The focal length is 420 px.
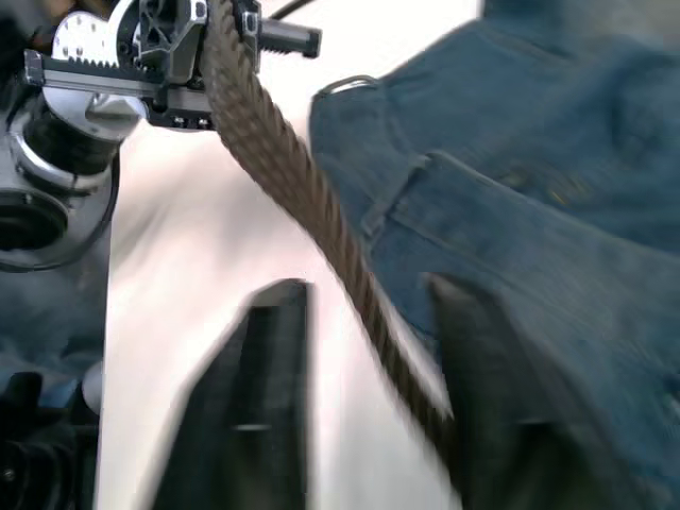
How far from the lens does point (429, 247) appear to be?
22.7 cm

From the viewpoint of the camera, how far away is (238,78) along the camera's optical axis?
9.8 cm

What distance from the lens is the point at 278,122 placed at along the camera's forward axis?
96 millimetres

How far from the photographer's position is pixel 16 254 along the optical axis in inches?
12.29

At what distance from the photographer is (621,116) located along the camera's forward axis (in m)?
0.227

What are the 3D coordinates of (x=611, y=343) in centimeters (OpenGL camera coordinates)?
(11.1, -3.7, -16.8)

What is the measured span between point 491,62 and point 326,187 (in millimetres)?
294

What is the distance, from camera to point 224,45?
106mm

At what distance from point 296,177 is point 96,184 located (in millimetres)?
263

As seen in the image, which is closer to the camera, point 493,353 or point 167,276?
point 493,353

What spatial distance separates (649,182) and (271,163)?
0.192 m

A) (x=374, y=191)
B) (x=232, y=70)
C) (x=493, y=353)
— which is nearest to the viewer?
(x=493, y=353)

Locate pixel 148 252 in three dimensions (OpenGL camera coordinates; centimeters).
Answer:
(-17.1, 0.0, -36.6)

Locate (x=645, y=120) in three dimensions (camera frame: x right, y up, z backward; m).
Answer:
(0.163, 0.070, -0.217)

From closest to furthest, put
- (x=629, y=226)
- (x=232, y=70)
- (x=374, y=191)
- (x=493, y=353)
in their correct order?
(x=493, y=353) < (x=232, y=70) < (x=629, y=226) < (x=374, y=191)

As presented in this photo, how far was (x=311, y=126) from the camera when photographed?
0.346m

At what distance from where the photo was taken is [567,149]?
0.758 ft

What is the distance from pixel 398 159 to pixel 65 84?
0.198 metres

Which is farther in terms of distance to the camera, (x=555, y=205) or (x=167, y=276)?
(x=167, y=276)

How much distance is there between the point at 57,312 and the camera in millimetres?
799

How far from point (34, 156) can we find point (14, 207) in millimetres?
44

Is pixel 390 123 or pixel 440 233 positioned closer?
pixel 440 233
